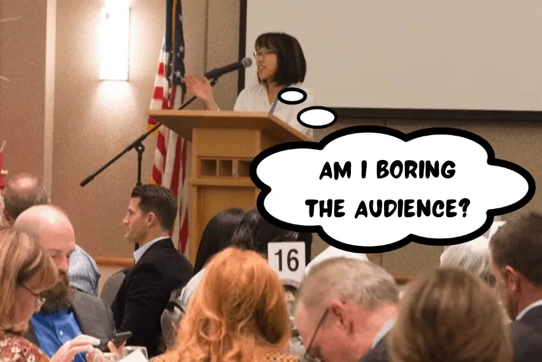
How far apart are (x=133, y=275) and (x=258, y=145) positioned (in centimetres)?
106

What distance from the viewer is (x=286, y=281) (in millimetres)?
7551

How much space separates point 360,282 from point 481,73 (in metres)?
9.55

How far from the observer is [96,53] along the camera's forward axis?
1530cm

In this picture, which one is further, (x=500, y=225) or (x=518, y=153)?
(x=518, y=153)

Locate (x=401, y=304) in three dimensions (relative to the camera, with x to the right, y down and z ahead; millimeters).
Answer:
(271, 257, 3762)

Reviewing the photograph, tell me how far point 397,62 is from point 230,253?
9.65 meters

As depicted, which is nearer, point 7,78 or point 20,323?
point 20,323

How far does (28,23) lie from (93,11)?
0.57 m

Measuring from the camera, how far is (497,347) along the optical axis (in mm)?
3641

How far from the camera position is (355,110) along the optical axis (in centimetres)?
1439

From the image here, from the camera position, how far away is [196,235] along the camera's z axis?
9164 millimetres

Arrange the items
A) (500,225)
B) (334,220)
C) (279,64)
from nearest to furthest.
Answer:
(500,225) < (334,220) < (279,64)

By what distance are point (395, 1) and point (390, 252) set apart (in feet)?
6.63

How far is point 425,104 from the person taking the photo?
14.3 metres

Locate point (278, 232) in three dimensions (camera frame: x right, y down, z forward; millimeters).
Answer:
(33, 221, 7805)

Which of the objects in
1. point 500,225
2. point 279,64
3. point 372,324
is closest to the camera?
point 372,324

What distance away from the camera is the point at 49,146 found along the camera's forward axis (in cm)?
1527

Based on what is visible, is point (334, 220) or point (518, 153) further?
point (518, 153)

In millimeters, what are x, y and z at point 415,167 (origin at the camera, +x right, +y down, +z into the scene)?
(729, -66, 9141)

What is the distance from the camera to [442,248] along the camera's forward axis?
14672 millimetres

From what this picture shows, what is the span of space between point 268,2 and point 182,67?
0.94 m

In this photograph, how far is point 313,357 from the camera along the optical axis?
15.8ft
